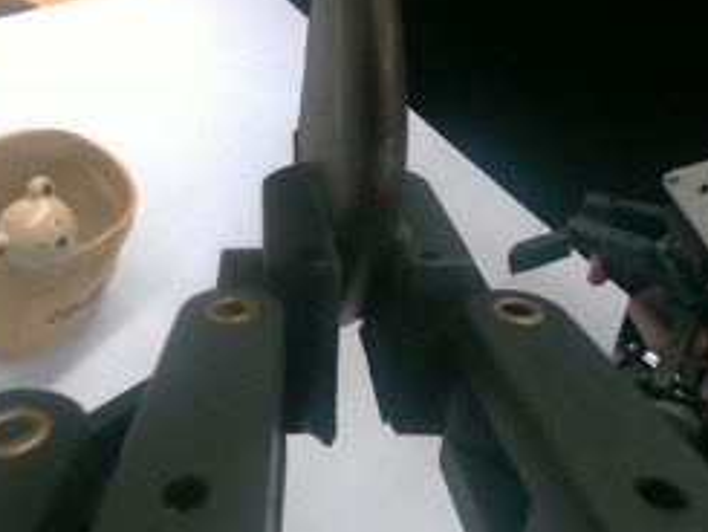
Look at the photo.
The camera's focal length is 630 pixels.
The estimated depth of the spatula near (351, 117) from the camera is 9 centimeters.
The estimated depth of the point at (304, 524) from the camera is 32 centimeters.
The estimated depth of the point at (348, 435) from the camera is 36 centimeters.
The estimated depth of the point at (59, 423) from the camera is 6 centimeters.
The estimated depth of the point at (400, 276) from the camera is 9 centimeters.
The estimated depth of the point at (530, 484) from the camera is 6 centimeters.
